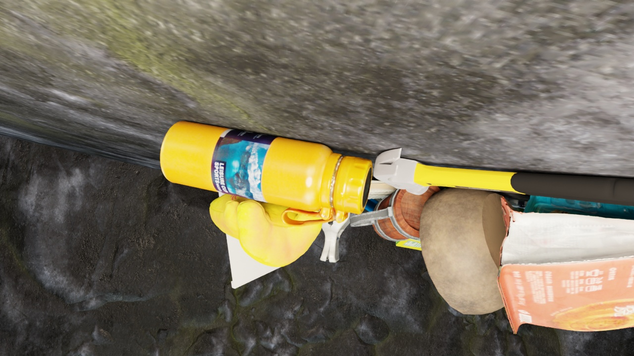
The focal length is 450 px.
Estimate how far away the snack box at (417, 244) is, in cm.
72.4
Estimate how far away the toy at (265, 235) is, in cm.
64.3
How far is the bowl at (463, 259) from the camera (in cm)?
56.5
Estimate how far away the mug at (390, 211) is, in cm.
66.0
